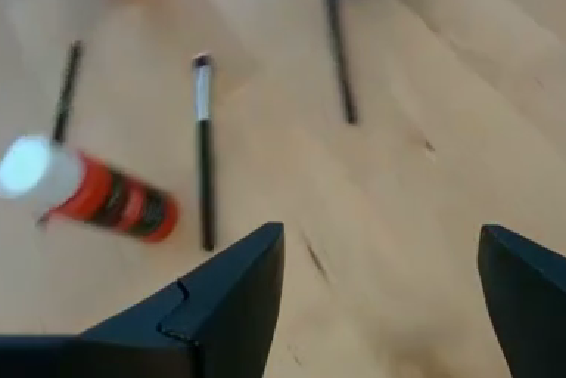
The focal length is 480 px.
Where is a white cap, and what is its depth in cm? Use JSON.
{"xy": [39, 173], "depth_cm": 20.2}
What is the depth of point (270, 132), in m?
0.296
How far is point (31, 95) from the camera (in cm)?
35.4
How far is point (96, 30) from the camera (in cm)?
36.2
